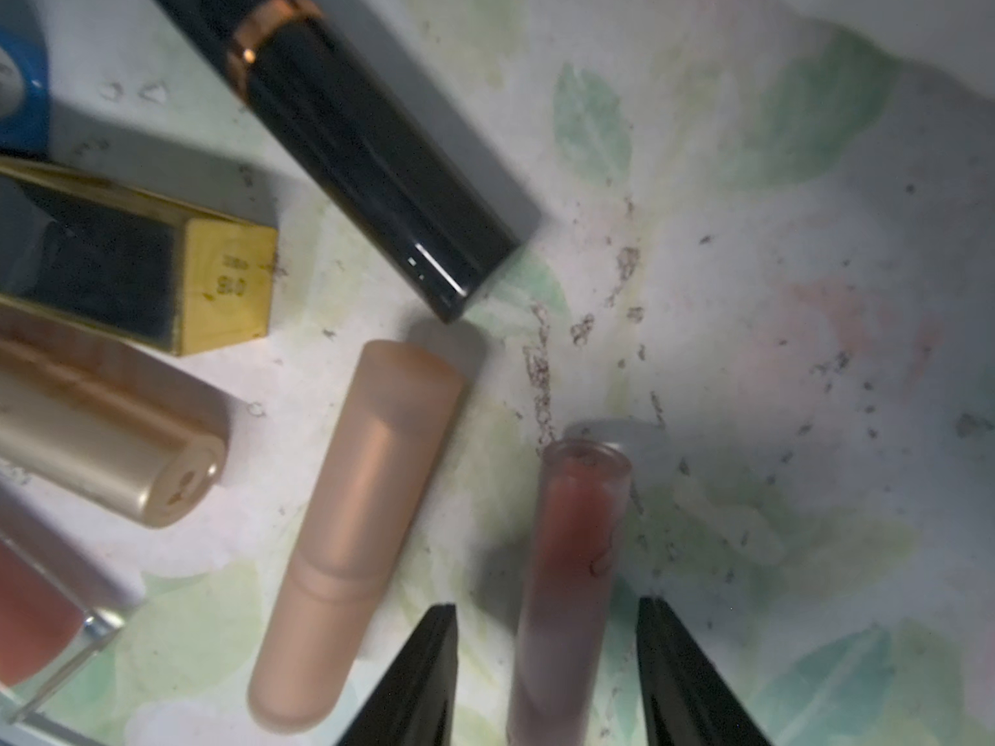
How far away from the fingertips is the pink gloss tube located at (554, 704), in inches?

0.6 inches

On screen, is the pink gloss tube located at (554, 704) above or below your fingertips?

below

